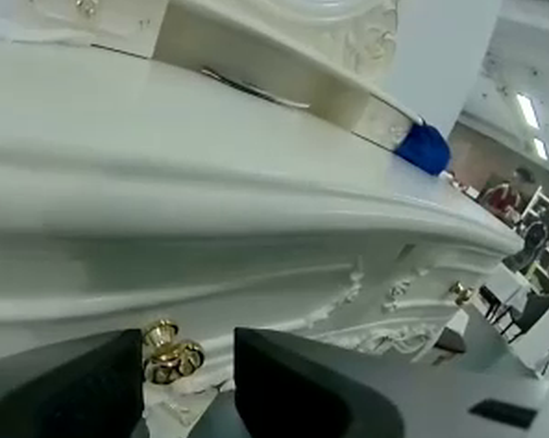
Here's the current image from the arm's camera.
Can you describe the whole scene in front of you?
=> I'm looking at a tilted view of a glossy white piece of furniture with carved decoration and gold-coloured knobs, and the dark fingers of my gripper are at the bottom near one of the knobs. Something blue sits on top of the furniture towards the right. Behind it is a room with ceiling lights, some chairs and what looks like a person.
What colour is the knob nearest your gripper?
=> It is gold.
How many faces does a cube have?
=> Six faces
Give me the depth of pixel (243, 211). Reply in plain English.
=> About 7.8 cm.
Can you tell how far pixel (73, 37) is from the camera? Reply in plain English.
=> The camera is 17.5 cm from pixel (73, 37).
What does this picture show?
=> It shows my dark gripper close to a gold-coloured knob on an ornate white piece of furniture, with a room in the background.
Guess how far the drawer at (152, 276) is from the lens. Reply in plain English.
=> Looks like 9.4 cm.
